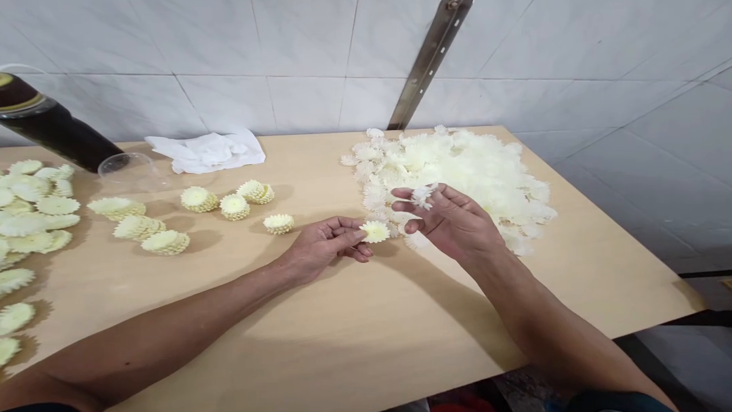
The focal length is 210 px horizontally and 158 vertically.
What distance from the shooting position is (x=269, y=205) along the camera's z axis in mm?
365

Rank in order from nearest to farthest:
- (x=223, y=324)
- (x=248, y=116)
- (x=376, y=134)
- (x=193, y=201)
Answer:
1. (x=223, y=324)
2. (x=193, y=201)
3. (x=248, y=116)
4. (x=376, y=134)

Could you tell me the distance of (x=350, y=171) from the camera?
0.451 meters

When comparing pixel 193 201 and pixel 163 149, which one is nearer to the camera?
pixel 193 201

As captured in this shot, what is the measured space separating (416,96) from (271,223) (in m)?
0.474

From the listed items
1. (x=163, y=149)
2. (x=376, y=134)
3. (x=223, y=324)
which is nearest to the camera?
(x=223, y=324)

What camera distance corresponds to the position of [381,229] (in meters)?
0.309

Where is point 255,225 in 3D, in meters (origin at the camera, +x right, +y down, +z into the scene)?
(-0.186, 0.044, 0.338)

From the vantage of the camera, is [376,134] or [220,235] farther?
[376,134]

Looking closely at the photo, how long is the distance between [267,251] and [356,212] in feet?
0.562

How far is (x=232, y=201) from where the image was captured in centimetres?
31.3

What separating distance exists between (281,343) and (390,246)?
227 mm

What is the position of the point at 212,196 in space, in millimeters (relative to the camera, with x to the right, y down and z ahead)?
(-261, -21, 332)

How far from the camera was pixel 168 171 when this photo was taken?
1.167ft

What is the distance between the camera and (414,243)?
37.7cm

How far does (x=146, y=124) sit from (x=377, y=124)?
0.513 meters

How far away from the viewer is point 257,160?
0.413 m

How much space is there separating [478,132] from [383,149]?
26.5 cm

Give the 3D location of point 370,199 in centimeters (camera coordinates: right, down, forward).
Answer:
(0.7, -1.7, 40.9)

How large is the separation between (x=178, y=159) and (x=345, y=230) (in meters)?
0.374

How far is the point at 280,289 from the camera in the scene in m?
0.257

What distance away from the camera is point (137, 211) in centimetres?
29.2

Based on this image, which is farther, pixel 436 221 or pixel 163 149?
pixel 163 149
